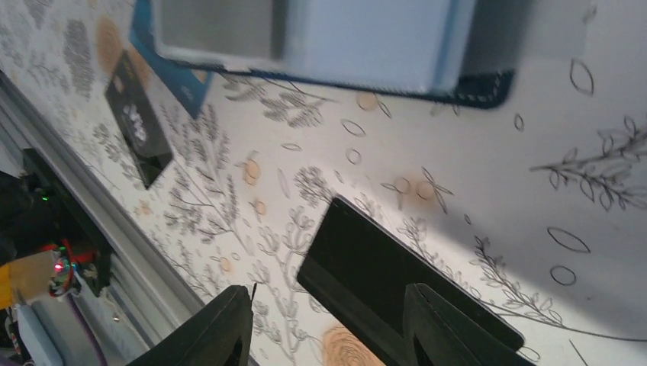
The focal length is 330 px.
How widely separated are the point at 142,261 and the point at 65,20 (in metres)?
0.208

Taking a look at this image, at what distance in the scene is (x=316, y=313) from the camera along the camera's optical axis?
163 millimetres

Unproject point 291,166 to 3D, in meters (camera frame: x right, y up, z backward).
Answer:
(-0.016, 0.009, -0.152)

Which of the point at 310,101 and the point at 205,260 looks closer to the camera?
the point at 310,101

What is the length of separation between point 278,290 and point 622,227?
0.474 ft

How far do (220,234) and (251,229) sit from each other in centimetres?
3.0

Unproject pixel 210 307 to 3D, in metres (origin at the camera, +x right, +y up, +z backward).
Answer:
(-0.027, -0.029, -0.077)

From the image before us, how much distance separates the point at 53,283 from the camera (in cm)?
31.9

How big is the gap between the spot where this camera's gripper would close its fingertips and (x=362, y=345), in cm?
6.8

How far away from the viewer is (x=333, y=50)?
4.44 inches

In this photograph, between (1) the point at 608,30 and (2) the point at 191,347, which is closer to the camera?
(2) the point at 191,347

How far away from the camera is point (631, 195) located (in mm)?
85

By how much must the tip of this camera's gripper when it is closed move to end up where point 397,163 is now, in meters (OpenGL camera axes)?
(0.025, 0.042, -0.026)

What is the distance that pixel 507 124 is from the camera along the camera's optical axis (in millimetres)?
98

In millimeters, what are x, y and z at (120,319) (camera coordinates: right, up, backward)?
(-197, -128, -313)

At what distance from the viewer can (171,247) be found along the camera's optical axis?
0.782 ft

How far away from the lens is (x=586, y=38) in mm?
83

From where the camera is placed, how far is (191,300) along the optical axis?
237 millimetres

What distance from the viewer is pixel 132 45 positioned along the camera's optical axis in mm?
213

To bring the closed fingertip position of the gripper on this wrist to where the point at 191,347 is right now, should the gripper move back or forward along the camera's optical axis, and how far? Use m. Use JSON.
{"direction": "back", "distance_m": 0.035}

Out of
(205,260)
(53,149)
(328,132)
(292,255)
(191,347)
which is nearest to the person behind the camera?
(191,347)

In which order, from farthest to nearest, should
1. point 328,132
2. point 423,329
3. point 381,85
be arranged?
point 328,132 > point 381,85 > point 423,329

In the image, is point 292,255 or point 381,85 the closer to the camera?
point 381,85

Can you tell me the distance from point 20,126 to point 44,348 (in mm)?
344

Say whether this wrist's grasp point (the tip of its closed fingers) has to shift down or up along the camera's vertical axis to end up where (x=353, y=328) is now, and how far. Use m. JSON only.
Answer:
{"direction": "down", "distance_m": 0.031}

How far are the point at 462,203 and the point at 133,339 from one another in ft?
1.076

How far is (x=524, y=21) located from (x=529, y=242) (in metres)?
0.065
